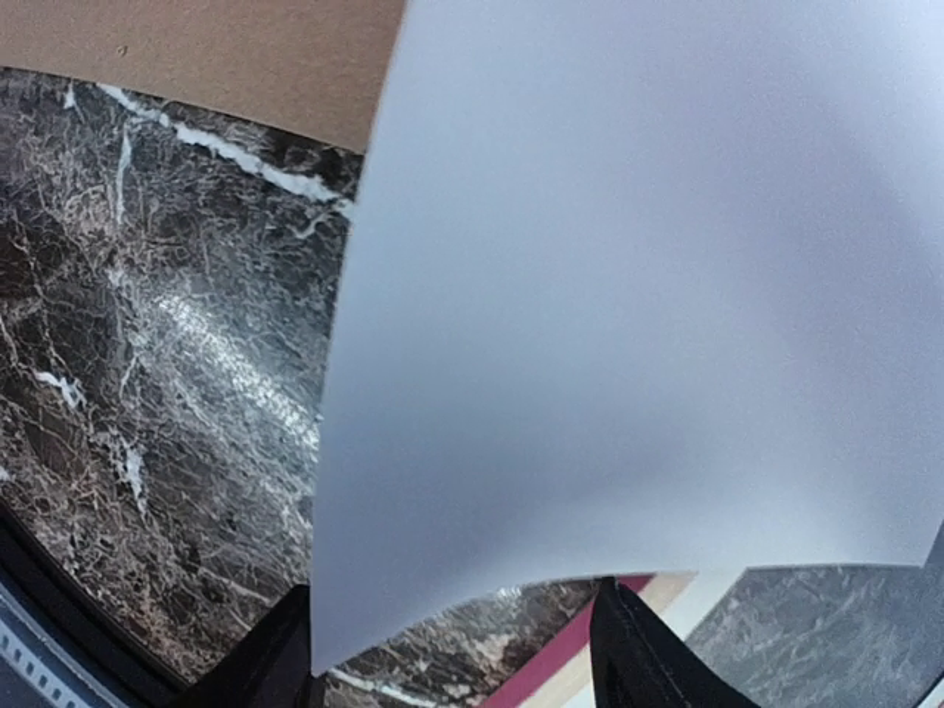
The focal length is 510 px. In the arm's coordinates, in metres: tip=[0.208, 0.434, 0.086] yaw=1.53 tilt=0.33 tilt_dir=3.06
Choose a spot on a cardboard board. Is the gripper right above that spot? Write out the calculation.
Cardboard board: pixel (289, 65)
Spot straight below the gripper: (458, 495)
Gap right in the picture: about -0.053 m
Gap up in the picture: about 0.139 m
Picture right, in the arm's axes = (cos(yaw), sin(yaw)) = (cos(1.53), sin(1.53)) = (0.041, 0.999)
Picture up, in the arm's axes = (-sin(yaw), cos(yaw)) = (-0.999, 0.041)
Move = gap right * picture right + gap up * picture up = -0.053 * (0.041, 0.999) + 0.139 * (-0.999, 0.041) = (-0.141, -0.047) m
Target = tip + move = (0.208, 0.434) + (-0.141, -0.047) = (0.067, 0.387) m
Length of the move = sqrt((-0.141)^2 + (-0.047)^2) = 0.149 m
Lined up (within 0.02 m)? 0.149 >= 0.02, so no
